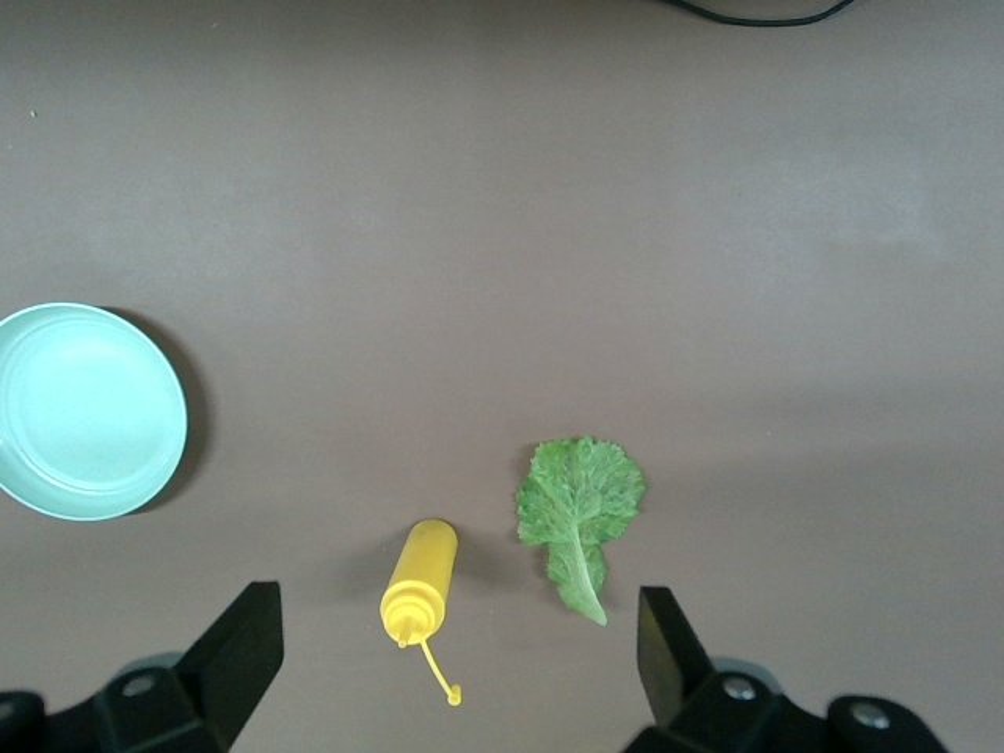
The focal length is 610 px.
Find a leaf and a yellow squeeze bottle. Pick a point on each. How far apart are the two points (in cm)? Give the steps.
Leaf: pixel (584, 487), depth ≈ 55.2 cm
Yellow squeeze bottle: pixel (413, 604), depth ≈ 43.0 cm
Offset in the image plane ≈ 15.0 cm
Depth offset = 55.2 − 43.0 = 12.2 cm
Distance = √(offset in the image plane² + depth offset²) = √(15.0² + 12.2²) = 19.3 cm
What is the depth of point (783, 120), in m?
0.526
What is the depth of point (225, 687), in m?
0.120
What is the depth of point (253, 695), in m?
0.131
